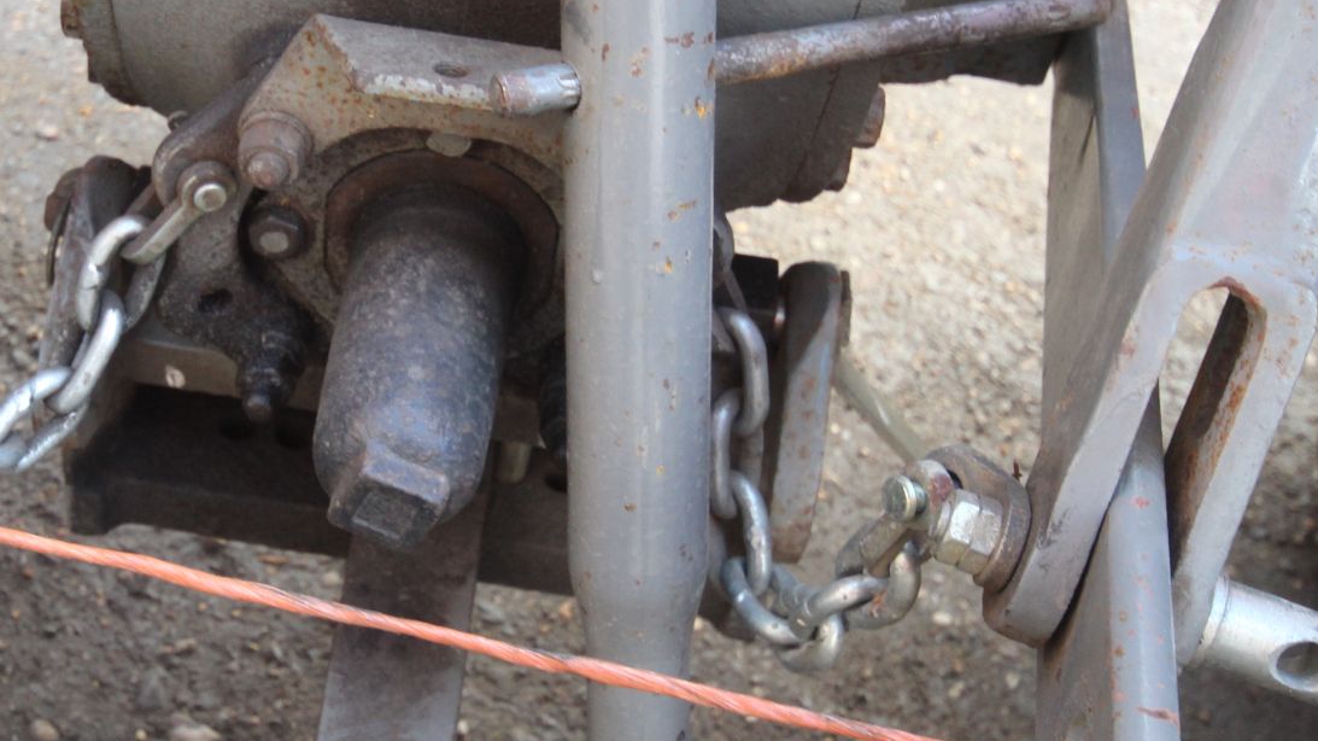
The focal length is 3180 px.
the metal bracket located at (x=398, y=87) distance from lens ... 1.23 metres
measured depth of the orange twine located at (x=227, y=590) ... 1.21 metres
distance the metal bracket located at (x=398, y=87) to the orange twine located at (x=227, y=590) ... 0.20 metres
